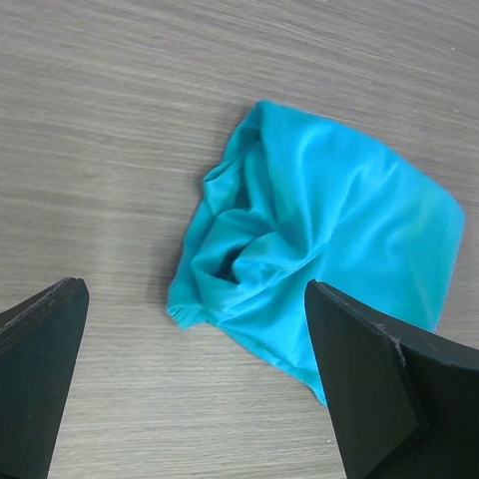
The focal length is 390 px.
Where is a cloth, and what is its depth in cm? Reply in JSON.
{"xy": [308, 200], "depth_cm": 26.4}
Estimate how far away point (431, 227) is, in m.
0.32
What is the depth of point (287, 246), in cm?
25.9
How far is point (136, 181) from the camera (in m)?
0.28
